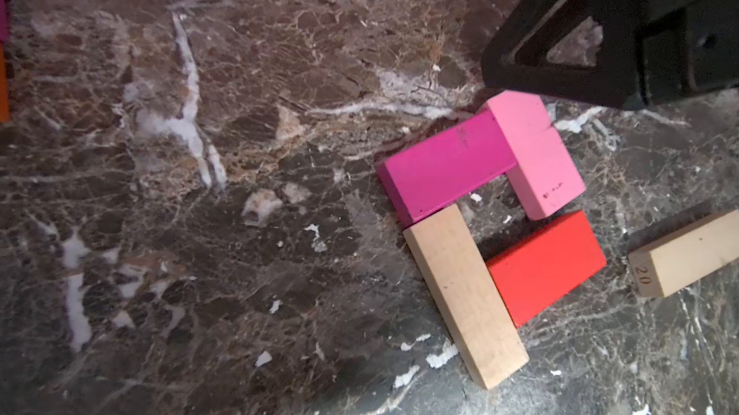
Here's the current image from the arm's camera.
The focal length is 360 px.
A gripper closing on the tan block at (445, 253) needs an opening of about 2.7 cm.
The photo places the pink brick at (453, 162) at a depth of 16.2 cm.
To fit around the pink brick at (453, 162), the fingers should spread 2.8 cm.
